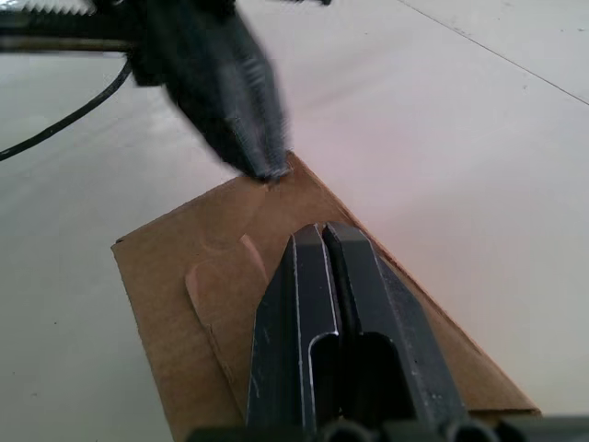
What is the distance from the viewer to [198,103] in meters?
0.097

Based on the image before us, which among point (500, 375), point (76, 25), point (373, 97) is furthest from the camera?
point (373, 97)

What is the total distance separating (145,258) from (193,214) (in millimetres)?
21

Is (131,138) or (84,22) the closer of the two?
(84,22)

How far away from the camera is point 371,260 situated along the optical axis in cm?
7.6

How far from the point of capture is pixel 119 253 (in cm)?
12.0

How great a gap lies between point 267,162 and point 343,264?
34mm

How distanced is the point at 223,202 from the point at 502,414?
0.097m

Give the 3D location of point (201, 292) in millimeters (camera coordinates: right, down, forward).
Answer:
(-27, 21, 105)

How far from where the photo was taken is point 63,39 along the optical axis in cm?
10.3

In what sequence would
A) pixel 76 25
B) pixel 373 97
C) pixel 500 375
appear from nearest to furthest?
pixel 500 375
pixel 76 25
pixel 373 97

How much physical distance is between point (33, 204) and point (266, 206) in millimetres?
187

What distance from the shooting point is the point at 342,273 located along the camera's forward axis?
0.072 metres

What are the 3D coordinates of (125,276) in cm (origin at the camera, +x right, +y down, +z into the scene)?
(-5.3, 1.8, 11.5)

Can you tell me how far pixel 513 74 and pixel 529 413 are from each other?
225 millimetres

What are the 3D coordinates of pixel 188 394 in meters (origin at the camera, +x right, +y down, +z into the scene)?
(-0.026, 0.044, 0.090)

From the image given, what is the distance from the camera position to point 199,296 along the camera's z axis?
0.343ft

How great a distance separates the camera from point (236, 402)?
0.084 metres

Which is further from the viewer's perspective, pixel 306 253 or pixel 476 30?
pixel 476 30

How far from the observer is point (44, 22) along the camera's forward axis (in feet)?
0.329

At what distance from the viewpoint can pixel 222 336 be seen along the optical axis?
3.74 inches

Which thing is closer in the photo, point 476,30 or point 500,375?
point 500,375

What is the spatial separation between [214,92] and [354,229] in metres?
0.051
